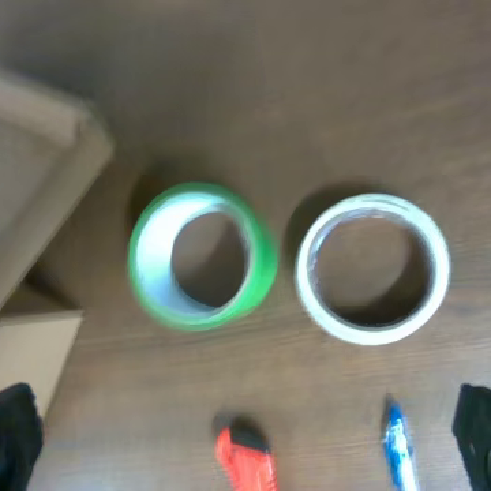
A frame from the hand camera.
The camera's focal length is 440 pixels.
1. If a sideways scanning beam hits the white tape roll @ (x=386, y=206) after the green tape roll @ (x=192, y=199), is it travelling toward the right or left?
right
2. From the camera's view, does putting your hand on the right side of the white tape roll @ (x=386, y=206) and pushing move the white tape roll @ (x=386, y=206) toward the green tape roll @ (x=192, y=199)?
yes
